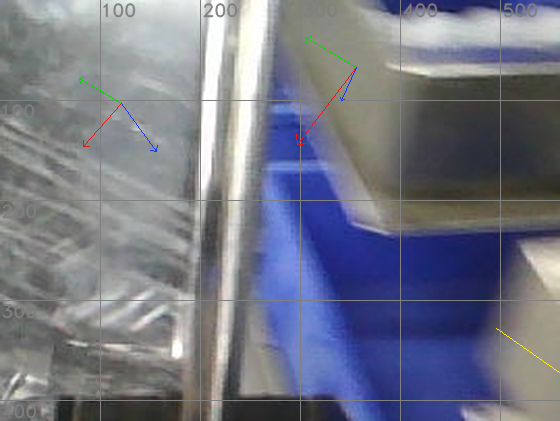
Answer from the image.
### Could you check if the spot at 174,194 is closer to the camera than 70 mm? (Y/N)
N.

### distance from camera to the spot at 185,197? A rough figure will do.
180 mm.

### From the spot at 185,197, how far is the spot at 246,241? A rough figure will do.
51 mm.

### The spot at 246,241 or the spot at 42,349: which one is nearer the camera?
The spot at 246,241.

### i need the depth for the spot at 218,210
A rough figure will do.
133 mm.

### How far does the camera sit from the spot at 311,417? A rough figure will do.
112 mm.

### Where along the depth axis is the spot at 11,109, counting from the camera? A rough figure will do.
172 mm.

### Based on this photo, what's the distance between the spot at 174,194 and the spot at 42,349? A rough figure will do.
35 mm.

